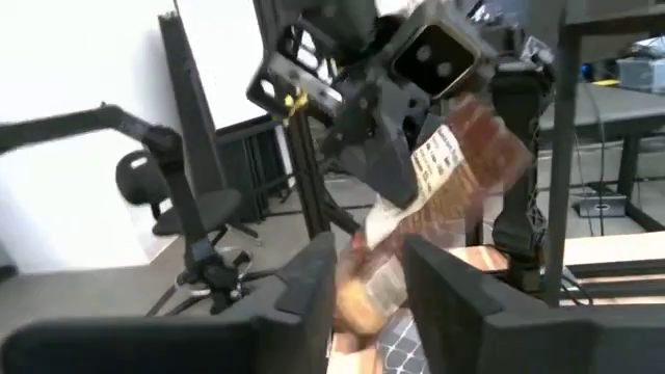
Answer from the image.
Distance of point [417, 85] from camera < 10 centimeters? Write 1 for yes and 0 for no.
0
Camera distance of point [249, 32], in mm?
approximately 2559 millimeters
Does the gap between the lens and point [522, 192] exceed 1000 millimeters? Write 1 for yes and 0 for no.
0
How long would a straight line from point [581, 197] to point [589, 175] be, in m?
approximately 0.394 meters
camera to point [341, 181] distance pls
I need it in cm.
approximately 349.4 centimeters
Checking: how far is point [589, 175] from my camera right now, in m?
approximately 2.593 meters
